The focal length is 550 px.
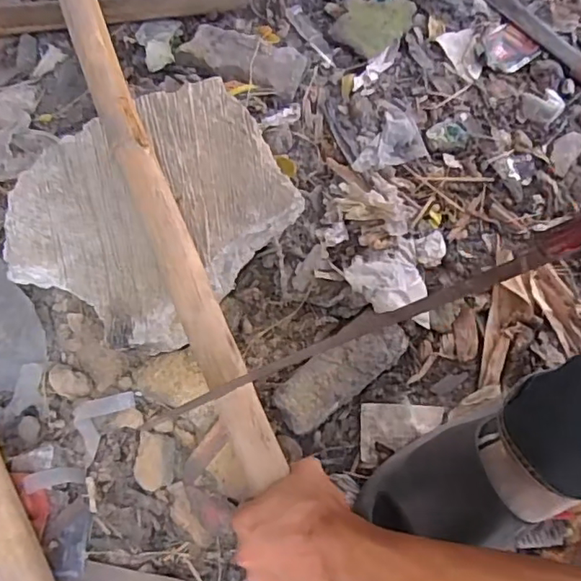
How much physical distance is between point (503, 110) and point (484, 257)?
224 millimetres

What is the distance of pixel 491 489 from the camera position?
19.24 inches

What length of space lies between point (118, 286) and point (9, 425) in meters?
0.196

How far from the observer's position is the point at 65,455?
58.6cm

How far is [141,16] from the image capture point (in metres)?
0.736

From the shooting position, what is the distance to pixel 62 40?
0.739 meters

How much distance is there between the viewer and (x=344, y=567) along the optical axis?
412 millimetres

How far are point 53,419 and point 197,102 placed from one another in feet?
1.263

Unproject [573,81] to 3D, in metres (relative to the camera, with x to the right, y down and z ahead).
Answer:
(0.386, -0.286, 0.744)

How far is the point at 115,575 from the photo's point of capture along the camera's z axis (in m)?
0.540

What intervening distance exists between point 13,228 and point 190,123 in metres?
0.219

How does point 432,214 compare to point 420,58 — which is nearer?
point 432,214

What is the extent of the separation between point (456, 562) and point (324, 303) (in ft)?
1.027

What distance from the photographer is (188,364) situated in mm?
588

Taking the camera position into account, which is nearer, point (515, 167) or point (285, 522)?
point (285, 522)

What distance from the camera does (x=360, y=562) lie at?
0.398 m

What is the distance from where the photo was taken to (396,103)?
0.726 meters

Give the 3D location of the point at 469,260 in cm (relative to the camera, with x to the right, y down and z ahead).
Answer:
(20.8, -3.5, 63.8)

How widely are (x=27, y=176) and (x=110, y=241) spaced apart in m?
0.108

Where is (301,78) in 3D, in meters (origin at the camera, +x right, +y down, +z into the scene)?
(0.015, -0.279, 0.722)

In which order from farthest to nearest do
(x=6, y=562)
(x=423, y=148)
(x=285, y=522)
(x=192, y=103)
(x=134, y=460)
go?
(x=423, y=148) → (x=192, y=103) → (x=134, y=460) → (x=6, y=562) → (x=285, y=522)

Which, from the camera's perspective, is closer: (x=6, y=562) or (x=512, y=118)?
(x=6, y=562)

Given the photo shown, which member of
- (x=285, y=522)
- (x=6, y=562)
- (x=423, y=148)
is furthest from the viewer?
(x=423, y=148)
